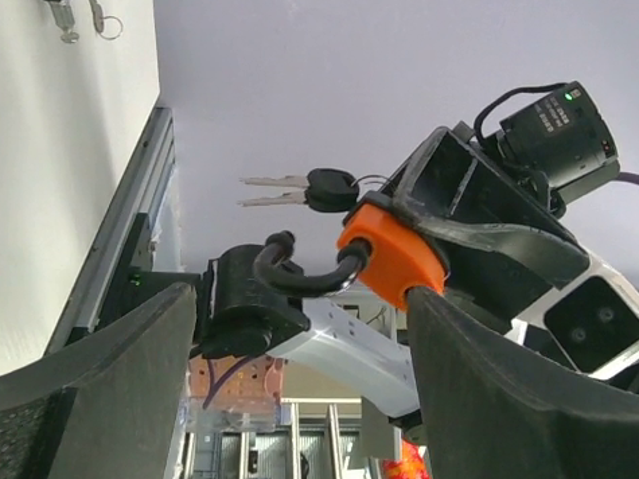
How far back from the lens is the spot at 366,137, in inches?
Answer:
Maybe 28.3 in.
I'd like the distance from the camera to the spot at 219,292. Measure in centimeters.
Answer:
42.8 cm from the camera.
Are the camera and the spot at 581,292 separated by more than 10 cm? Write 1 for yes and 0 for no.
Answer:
1
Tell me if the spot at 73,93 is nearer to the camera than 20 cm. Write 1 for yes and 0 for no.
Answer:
0
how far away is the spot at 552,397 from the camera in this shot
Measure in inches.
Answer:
It's about 2.9 in away.
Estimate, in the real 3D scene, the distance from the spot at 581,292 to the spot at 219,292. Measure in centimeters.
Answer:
26.5 cm
